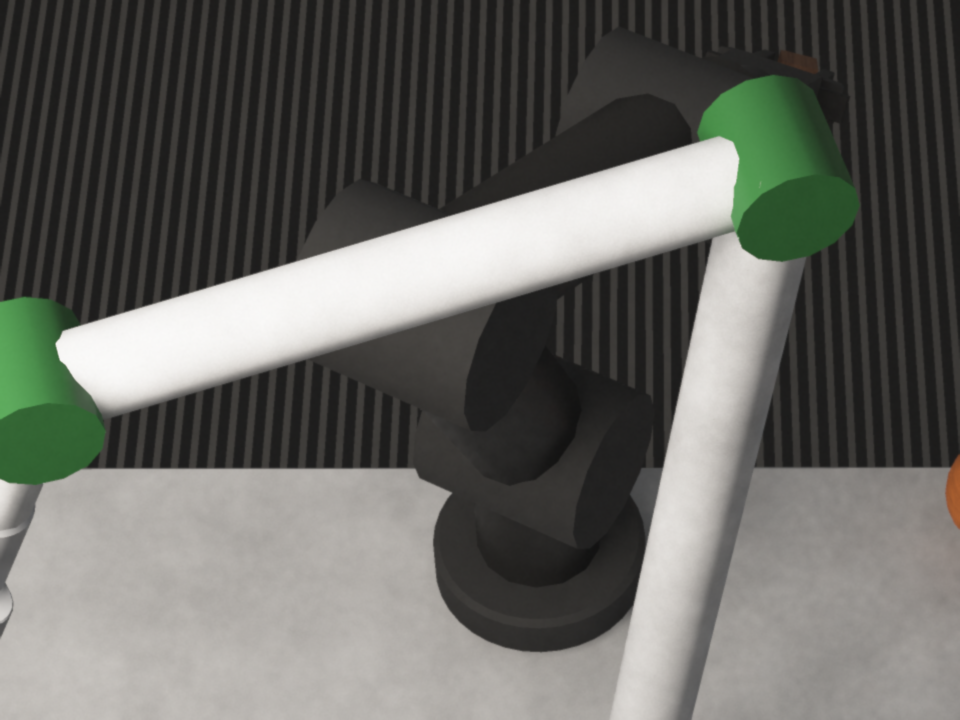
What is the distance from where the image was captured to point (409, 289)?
4.663 feet

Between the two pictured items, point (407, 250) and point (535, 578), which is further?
point (535, 578)

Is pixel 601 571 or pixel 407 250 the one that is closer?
pixel 407 250

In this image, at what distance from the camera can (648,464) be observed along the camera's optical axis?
3.368m

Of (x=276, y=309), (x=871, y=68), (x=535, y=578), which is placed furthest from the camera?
(x=871, y=68)

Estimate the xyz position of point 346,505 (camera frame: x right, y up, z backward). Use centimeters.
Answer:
(-8.6, -9.4, -219.1)

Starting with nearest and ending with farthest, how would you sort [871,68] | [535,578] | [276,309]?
[276,309], [535,578], [871,68]

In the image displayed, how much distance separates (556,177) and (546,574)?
32.6 cm

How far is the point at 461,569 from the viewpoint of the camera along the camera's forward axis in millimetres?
2114

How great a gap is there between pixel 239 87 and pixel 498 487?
175.5 cm

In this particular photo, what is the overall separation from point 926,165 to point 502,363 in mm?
1886

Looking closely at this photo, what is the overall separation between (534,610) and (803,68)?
409 millimetres

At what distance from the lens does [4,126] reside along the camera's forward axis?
12.084 feet

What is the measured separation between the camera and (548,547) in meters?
2.071

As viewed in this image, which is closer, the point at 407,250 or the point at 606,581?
the point at 407,250

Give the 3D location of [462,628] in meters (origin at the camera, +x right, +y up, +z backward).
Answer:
(-0.011, -0.169, -2.129)

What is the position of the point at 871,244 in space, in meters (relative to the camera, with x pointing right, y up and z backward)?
(0.408, 0.120, -3.531)

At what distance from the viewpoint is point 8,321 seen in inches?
56.07

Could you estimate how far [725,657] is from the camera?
6.914 ft

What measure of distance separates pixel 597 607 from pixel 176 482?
30.2cm

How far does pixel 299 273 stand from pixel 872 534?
2.682ft

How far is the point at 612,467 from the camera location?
2.021m

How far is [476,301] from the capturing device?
4.697 feet
